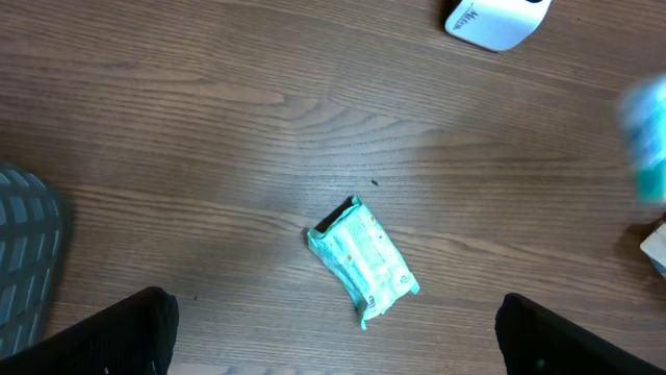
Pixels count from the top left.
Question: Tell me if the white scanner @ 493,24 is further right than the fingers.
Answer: Yes

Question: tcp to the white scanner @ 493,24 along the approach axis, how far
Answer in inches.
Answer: 12.9 inches

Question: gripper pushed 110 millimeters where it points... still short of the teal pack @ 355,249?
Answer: Yes

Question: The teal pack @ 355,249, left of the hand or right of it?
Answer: Right

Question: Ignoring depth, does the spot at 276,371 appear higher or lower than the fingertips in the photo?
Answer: Lower

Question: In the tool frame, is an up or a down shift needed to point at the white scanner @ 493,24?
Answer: Up

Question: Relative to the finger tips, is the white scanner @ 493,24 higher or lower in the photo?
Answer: Higher

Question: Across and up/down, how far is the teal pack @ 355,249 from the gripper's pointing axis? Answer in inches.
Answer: Right 0.8 inches / down 5.2 inches

